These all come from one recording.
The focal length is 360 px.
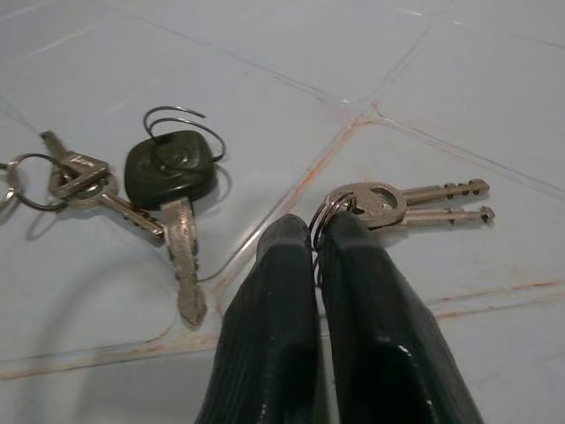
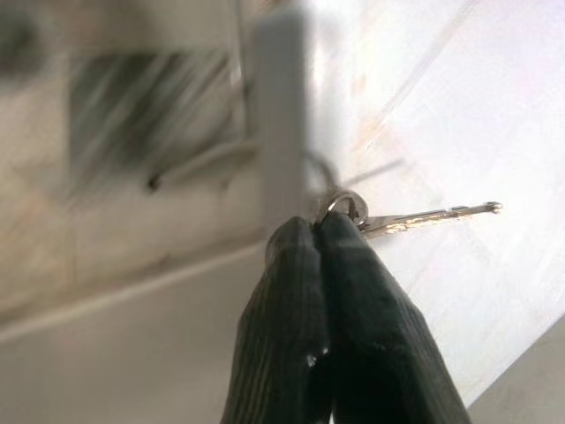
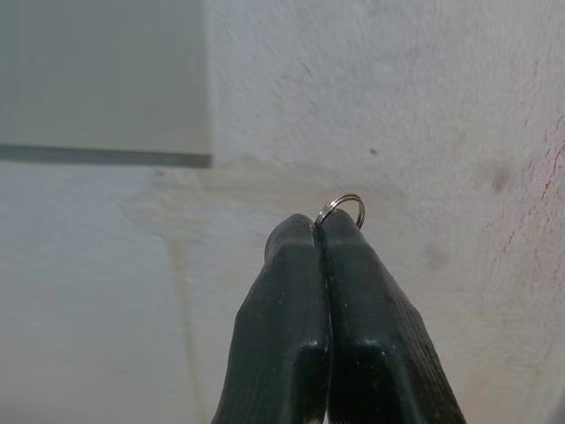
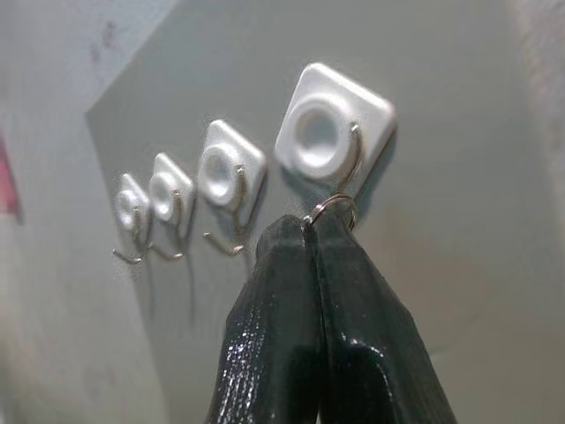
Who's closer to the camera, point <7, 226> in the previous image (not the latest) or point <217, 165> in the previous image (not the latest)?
point <217, 165> in the previous image (not the latest)
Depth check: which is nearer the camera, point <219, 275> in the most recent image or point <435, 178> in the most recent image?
point <435, 178> in the most recent image
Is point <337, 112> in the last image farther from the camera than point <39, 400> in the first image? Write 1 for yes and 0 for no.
1
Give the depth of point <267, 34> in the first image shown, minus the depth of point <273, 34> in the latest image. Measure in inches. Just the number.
3.6
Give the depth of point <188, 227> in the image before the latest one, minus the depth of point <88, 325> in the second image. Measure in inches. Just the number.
-19.3
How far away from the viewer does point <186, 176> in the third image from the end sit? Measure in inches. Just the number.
36.2
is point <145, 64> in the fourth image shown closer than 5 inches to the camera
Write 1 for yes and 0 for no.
0
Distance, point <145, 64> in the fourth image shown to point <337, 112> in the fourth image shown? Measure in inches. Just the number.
6.2
